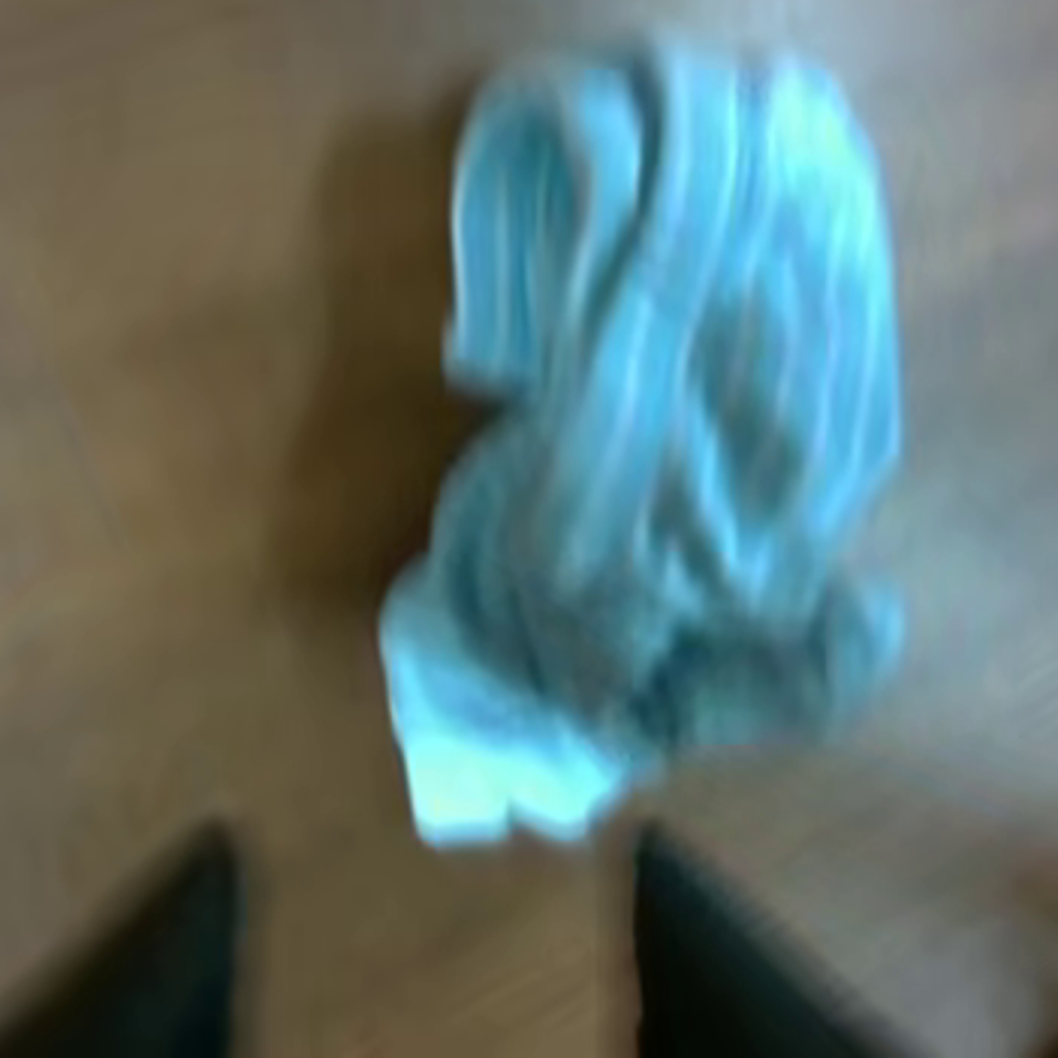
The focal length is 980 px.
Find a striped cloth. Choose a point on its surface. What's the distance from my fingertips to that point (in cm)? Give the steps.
Where the fingertips would meet: pixel (432, 864), depth ≈ 9.5 cm
Striped cloth: pixel (631, 622), depth ≈ 21.1 cm
Forward = object depth - fingertip depth = 21.1 - 9.5 = 11.6 cm
Right of the fingertips ≈ 4.2 cm
Down from the fingertips ≈ -1.1 cm
Total distance = √(forward² + right² + down²) = √(11.6² + 4.2² + (-1.1)²) = 12.4 cm
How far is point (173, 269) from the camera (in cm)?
18.9
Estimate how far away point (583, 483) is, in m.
0.193
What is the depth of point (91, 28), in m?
0.173
